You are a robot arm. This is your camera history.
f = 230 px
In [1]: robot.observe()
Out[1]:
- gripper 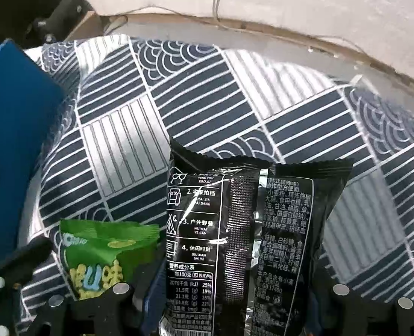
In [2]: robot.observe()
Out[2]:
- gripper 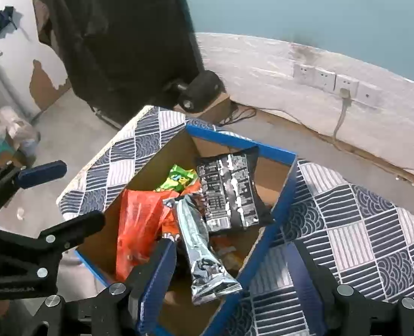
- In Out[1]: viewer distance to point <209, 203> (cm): 9.2
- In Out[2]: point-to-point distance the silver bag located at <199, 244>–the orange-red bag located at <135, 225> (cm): 13.4
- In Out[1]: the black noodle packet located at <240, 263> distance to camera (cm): 8.6
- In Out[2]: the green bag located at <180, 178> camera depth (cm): 38.7
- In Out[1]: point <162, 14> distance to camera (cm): 73.6
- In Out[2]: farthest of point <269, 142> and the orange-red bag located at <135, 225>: point <269, 142>
